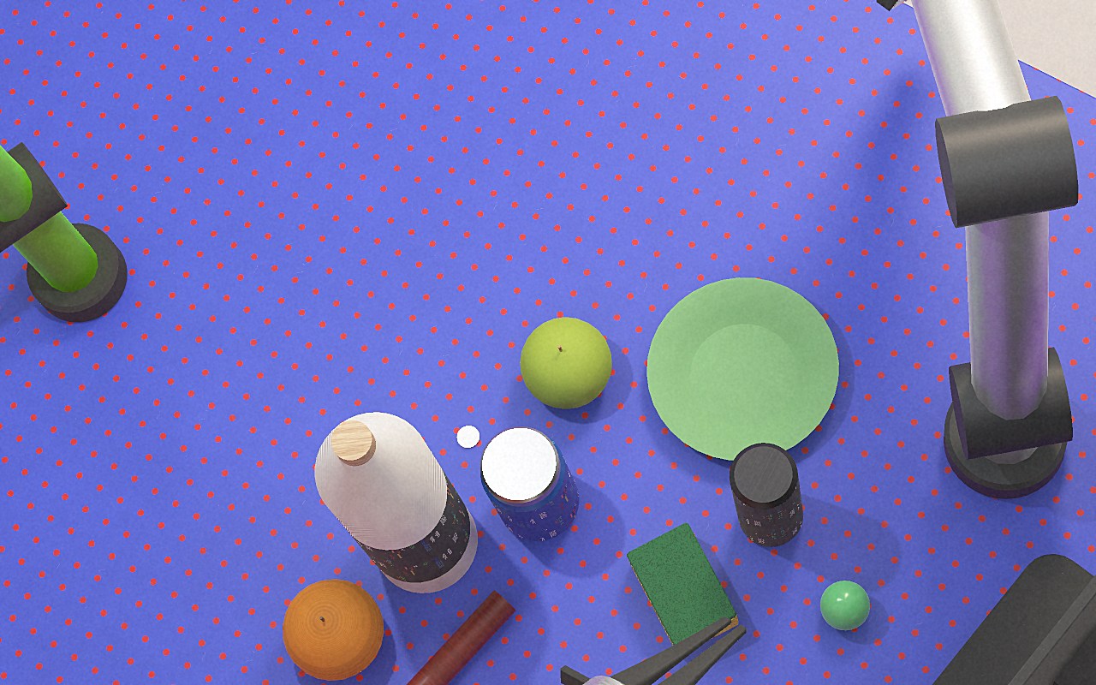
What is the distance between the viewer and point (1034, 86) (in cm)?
220.1

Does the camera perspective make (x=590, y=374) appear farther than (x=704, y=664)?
Yes

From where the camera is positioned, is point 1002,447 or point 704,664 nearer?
point 704,664

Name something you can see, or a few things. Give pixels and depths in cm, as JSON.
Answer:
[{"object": "coin", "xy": [468, 437], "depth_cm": 216.6}, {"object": "bottle", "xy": [396, 502], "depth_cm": 190.2}]

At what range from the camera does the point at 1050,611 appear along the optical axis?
205.1 centimetres

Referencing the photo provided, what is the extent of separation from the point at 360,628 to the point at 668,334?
14.04 inches

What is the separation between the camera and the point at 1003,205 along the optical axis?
5.617 feet

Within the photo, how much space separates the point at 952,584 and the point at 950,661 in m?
0.065

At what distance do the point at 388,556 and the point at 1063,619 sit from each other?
60.0cm

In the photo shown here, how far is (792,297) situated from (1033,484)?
0.254m

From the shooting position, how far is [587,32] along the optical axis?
2270 mm

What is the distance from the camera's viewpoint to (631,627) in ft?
6.892

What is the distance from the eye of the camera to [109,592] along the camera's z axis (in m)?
2.166

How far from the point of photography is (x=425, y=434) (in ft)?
7.133

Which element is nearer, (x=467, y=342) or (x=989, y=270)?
(x=989, y=270)

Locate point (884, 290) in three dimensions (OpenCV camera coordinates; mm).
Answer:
(282, -43, 2162)

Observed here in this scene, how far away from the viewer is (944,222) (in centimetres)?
217.4

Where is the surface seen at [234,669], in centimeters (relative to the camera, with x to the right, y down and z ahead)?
(-26.0, 27.1, 213.2)
